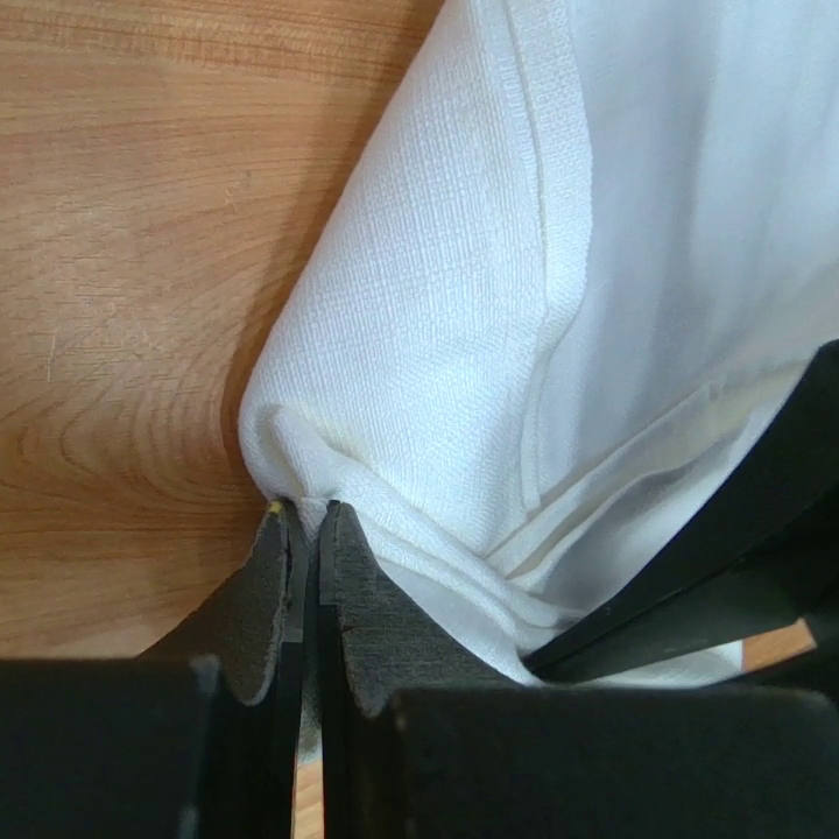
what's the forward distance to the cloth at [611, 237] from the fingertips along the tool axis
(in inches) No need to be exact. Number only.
3
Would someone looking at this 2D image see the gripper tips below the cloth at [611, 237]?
yes
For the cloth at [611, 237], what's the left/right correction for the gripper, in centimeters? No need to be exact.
7 right
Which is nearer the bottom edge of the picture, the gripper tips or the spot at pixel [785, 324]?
the gripper tips
